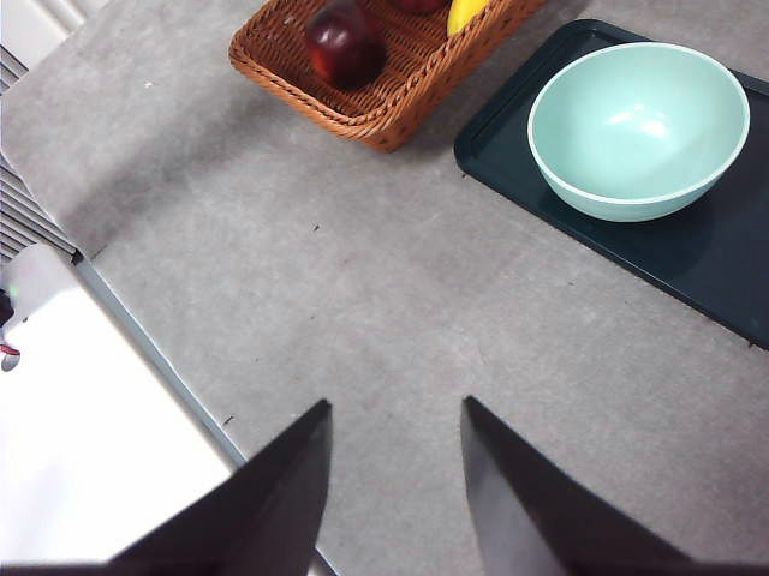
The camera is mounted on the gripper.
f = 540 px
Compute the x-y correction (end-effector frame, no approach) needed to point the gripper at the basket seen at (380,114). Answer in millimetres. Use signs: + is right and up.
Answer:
[-10, +47]
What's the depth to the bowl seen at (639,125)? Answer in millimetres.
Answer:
374
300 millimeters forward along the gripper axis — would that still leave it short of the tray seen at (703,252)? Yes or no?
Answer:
no
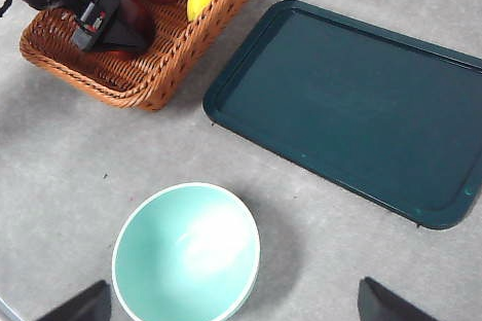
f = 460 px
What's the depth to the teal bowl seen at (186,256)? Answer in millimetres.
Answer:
413
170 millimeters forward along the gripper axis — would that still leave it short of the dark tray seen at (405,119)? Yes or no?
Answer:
yes
